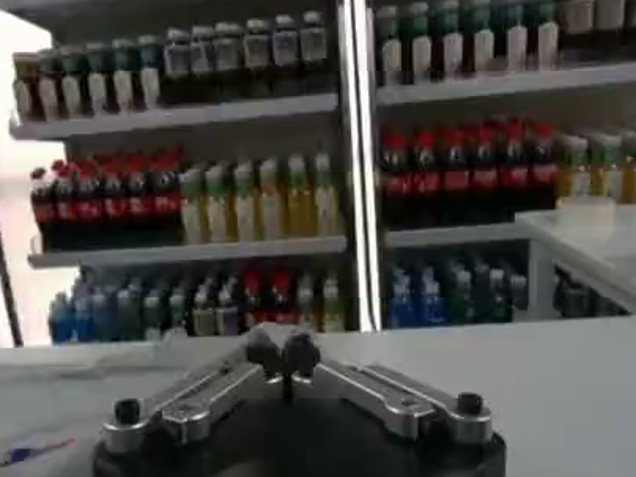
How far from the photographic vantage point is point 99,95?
1.347 meters

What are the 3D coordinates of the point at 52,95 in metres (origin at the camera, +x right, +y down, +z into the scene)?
(-0.722, -0.389, 1.355)

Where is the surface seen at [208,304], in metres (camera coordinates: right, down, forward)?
(-0.301, 0.180, 1.400)

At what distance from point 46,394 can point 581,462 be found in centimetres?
48.4

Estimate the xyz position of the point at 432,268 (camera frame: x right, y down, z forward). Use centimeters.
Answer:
(31.7, 8.5, 150.7)

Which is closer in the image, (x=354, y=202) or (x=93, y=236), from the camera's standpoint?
(x=354, y=202)

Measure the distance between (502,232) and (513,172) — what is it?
5.81 inches

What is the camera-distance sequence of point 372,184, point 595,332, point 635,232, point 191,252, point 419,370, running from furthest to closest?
point 191,252 > point 372,184 > point 635,232 > point 595,332 > point 419,370

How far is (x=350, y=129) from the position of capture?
46.69 inches

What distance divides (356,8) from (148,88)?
0.574 metres

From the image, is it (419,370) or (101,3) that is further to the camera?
(101,3)

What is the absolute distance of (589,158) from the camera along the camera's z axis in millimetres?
1317

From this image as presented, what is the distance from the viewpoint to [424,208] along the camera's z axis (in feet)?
4.513

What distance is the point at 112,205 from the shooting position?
4.469 ft

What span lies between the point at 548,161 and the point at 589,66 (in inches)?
9.15

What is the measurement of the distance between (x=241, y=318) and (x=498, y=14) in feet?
3.264

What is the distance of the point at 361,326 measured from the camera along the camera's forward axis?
1.303m

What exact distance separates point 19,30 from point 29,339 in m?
1.250

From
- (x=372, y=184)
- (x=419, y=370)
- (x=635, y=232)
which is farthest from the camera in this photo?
(x=372, y=184)

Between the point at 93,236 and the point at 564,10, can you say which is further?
the point at 93,236

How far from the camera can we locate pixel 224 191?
4.506 ft

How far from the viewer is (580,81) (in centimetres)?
128.1

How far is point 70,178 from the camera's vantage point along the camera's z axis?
139.0 centimetres
